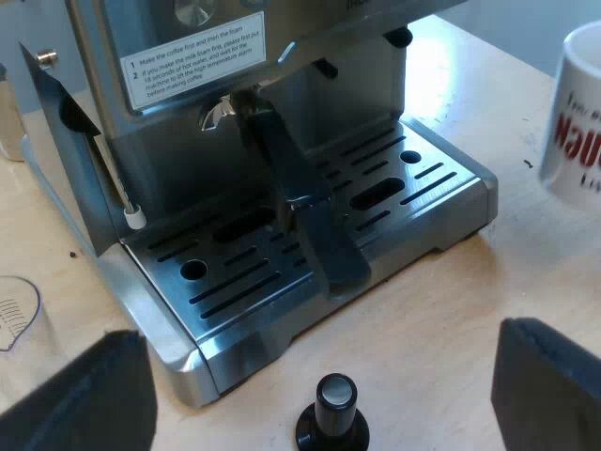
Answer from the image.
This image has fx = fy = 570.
**Question:** Who is nearer to the camera, the spot at pixel column 23, row 308 or the espresso machine at column 347, row 103?
**Answer:** spot at pixel column 23, row 308

**Question:** What's the camera's distance to the drip tray at column 451, row 211, in cm? Just the number.
**Answer:** 47.6

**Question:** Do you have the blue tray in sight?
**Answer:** no

